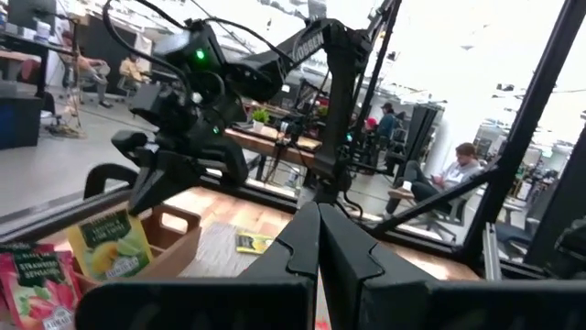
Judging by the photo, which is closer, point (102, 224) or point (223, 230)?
point (102, 224)

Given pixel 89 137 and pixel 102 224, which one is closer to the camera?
pixel 102 224

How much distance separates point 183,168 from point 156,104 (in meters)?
0.075

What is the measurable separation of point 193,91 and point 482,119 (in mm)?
4688

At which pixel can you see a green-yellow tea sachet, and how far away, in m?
(109, 247), 0.296 m

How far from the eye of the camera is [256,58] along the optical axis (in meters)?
0.441

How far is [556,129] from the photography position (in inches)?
138.07

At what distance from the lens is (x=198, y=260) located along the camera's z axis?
0.418m

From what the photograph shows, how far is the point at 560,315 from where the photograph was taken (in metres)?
0.036

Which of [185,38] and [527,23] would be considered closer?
[185,38]

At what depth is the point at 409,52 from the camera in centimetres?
427.2

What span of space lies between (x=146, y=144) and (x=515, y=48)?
4881 millimetres

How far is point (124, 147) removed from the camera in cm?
36.9

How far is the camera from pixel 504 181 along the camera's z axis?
0.645 m

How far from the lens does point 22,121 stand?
284.9 cm

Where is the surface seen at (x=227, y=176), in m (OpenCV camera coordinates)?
(-0.079, 0.010, 0.349)

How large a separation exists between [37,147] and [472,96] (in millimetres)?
5306

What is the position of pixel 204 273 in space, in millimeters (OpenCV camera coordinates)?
(-121, 141, 395)
